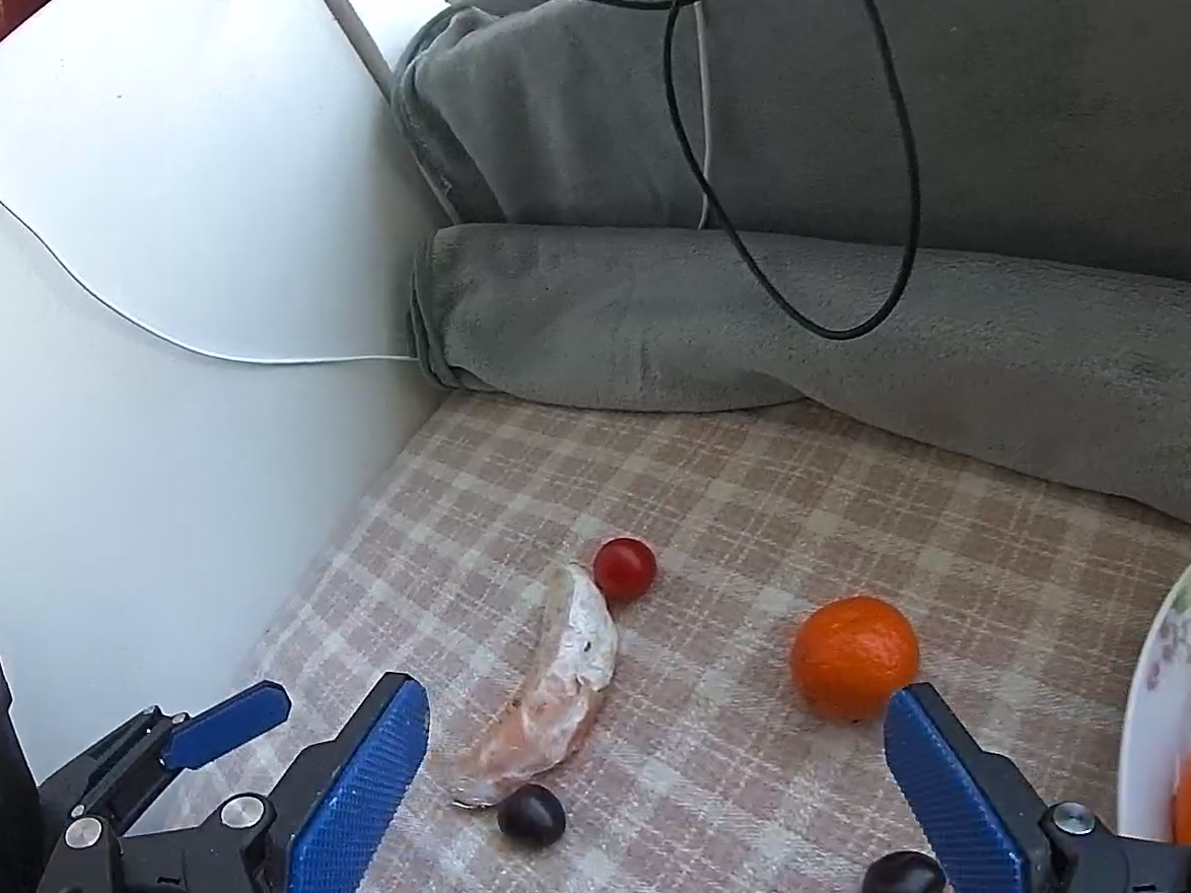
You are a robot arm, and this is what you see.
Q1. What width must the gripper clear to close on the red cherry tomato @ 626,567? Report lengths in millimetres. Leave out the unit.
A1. 25

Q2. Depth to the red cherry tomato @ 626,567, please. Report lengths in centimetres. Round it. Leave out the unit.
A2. 25

